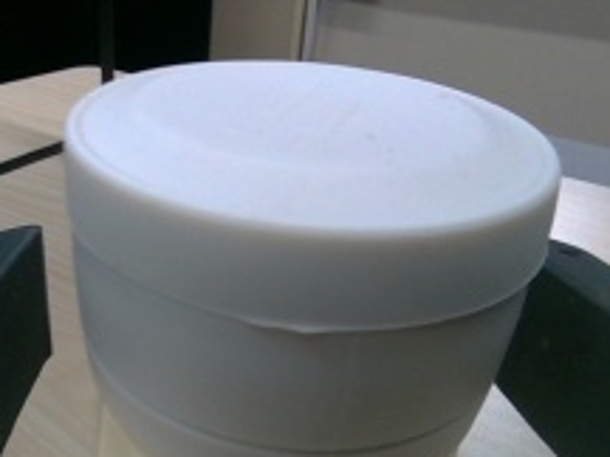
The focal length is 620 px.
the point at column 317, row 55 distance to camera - 179.3 cm
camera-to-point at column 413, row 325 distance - 6.6 cm
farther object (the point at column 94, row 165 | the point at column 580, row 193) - the point at column 580, row 193
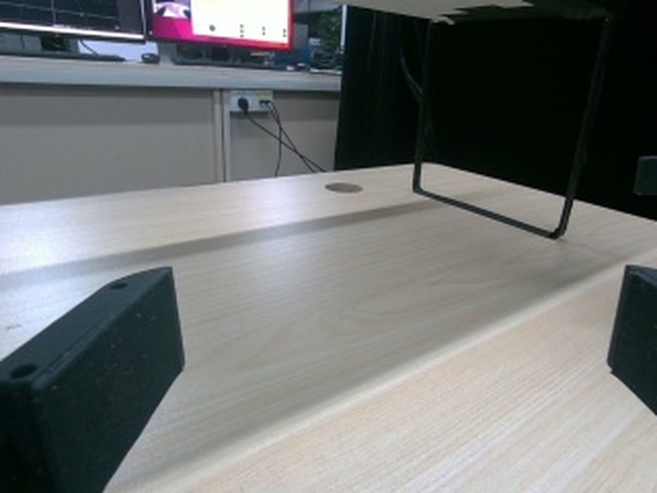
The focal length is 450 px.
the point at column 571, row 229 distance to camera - 46.4 cm
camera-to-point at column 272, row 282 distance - 30.9 cm
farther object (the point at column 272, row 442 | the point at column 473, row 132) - the point at column 473, row 132
